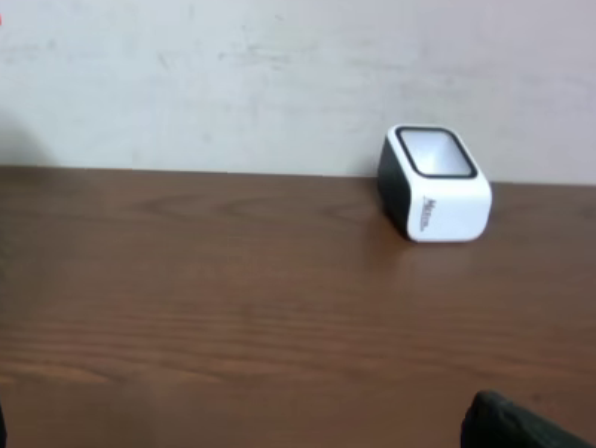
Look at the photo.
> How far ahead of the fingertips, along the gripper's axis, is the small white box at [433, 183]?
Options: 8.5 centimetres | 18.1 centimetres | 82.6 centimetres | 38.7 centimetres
38.7 centimetres
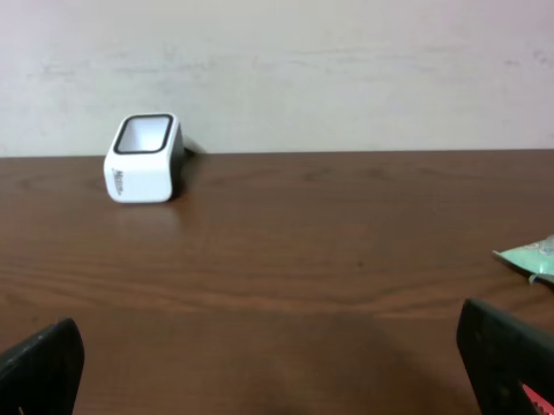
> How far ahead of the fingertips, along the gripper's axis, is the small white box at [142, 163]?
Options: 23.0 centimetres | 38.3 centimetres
38.3 centimetres
